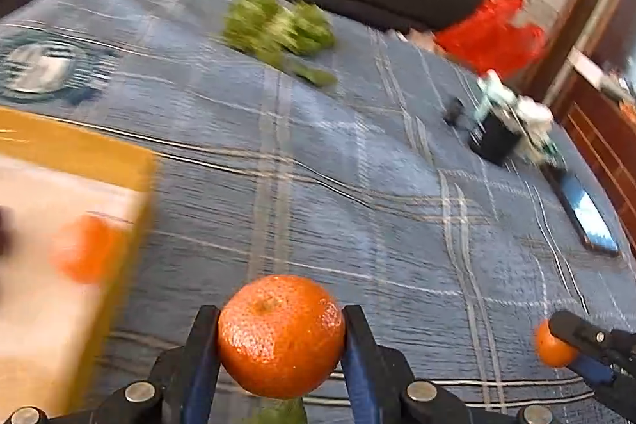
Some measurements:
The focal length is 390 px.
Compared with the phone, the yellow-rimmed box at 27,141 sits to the left in the photo.
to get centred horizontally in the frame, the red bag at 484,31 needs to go left.
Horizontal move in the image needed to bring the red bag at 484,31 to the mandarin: left.
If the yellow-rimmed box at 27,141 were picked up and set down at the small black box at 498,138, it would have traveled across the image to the right.
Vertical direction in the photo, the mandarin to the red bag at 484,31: up.
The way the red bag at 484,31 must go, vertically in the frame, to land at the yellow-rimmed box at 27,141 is down.
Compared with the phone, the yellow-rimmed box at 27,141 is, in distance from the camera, closer.
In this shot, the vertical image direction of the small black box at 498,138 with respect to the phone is up.
